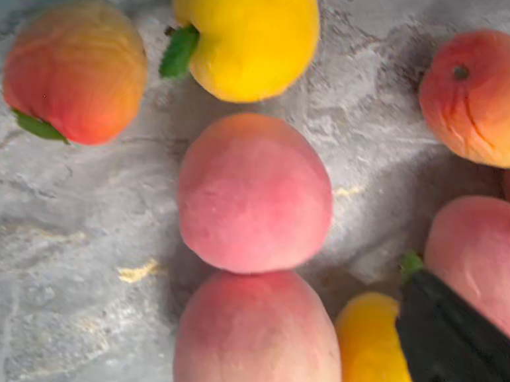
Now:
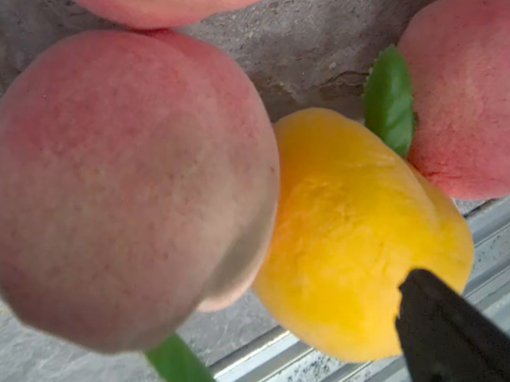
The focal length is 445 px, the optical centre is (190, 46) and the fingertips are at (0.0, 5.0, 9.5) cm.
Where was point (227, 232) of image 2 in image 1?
out of view
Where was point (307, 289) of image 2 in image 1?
out of view
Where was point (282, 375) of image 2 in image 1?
out of view
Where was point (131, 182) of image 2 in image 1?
[254, 369]
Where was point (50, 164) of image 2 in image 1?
[215, 362]
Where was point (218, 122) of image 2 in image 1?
[295, 331]
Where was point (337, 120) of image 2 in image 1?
[381, 307]
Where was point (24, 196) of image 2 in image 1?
[206, 379]
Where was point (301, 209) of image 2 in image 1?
[360, 374]
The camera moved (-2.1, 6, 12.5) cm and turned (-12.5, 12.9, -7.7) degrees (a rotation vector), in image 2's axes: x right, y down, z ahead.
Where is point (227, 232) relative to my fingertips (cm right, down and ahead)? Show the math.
Same point in image 1: out of view, so can't triangulate
Depth by eye ≈ 10.0 cm
Right of the camera ≈ 0.8 cm
Down from the camera ≈ 3.9 cm
From the fingertips = (right, down, depth) − fingertips = (0.8, 3.9, 10.0) − (0.0, 5.0, 9.5) = (0.8, -1.1, 0.5) cm
Would the fingertips close on that exact spot? maybe
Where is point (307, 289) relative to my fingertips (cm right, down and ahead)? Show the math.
Same point in image 1: out of view, so can't triangulate
Depth by eye ≈ 13.3 cm
Right of the camera ≈ 3.5 cm
Down from the camera ≈ 6.8 cm
From the fingertips = (right, down, depth) − fingertips = (3.5, 6.8, 13.3) − (0.0, 5.0, 9.5) = (3.5, 1.8, 3.8) cm
Would the fingertips close on that exact spot? no
